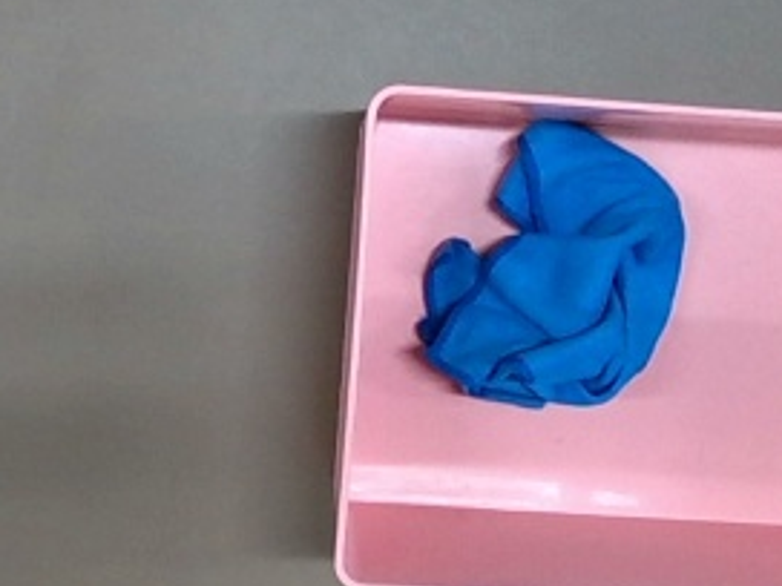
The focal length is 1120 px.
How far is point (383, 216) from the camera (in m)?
0.617
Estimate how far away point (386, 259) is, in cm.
61.9
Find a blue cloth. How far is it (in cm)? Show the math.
Location: (556, 314)
Edge pixels: (475, 394), (646, 167)
Apparent size = √((646 − 475)² + (394 − 167)²) = 284 px
True size ≈ 15.2 cm
Distance from the camera = focal length × true size / apparent size = 1120 × 15.2 / 284 = 59.9 cm
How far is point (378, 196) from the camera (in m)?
0.616
